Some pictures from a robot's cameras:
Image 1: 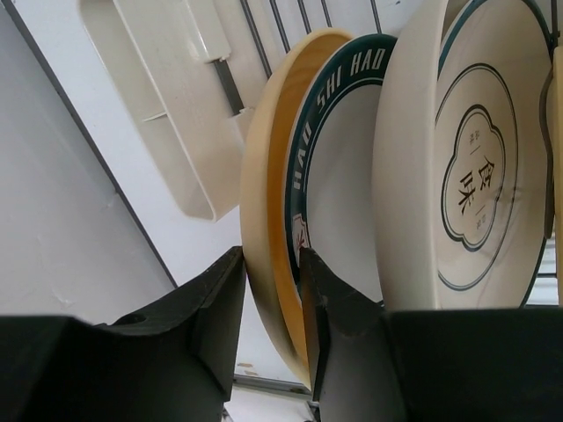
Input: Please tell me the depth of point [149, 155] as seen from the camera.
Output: Around 20.0 cm.
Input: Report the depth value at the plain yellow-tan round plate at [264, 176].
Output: 13.7 cm, roughly.
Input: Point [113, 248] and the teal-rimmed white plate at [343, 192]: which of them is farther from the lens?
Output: Point [113, 248] is more distant.
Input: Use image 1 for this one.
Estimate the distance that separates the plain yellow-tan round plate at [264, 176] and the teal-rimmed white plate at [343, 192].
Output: 6.5 cm or so.
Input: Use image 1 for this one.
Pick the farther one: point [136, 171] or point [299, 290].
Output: Point [136, 171] is more distant.
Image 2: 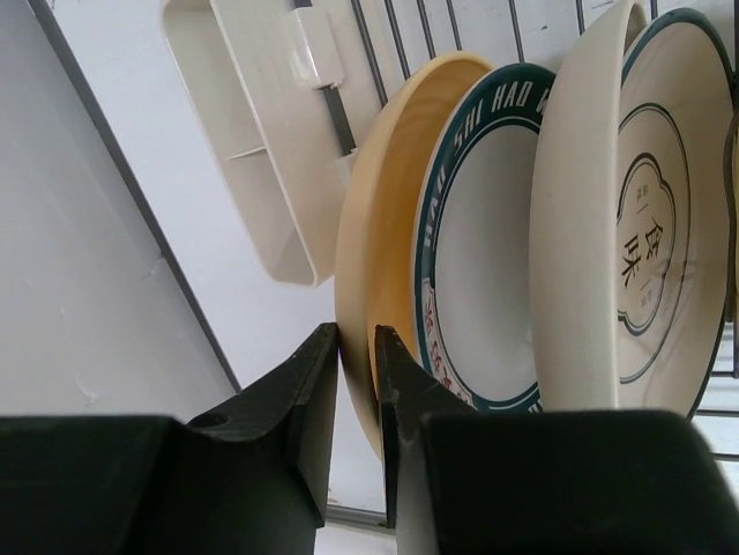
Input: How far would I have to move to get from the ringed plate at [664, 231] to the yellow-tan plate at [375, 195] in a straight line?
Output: It's about 14.8 cm.
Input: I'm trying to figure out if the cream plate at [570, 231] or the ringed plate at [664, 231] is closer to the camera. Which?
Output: The cream plate is closer to the camera.
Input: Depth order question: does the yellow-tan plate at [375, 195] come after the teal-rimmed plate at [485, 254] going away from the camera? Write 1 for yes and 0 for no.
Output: 0
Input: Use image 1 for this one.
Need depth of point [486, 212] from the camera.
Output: Point [486, 212] sits about 19.5 cm away.
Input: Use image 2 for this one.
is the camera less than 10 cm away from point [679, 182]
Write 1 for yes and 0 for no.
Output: 0
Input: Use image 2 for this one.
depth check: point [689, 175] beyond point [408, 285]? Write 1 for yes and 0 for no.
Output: 1
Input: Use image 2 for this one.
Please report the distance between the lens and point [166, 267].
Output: It's roughly 55.2 cm from the lens.
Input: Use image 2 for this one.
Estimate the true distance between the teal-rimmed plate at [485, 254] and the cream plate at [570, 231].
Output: Looks like 7.8 cm.
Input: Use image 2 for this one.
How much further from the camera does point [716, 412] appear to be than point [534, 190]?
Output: By about 17.8 cm.
